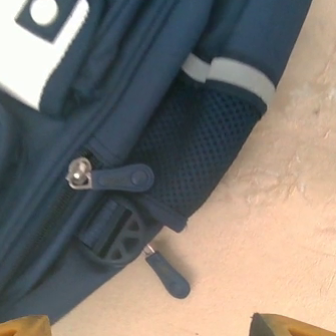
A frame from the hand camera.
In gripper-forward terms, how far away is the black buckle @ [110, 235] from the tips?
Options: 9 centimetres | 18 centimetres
9 centimetres
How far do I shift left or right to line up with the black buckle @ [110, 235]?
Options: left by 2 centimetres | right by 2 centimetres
left by 2 centimetres
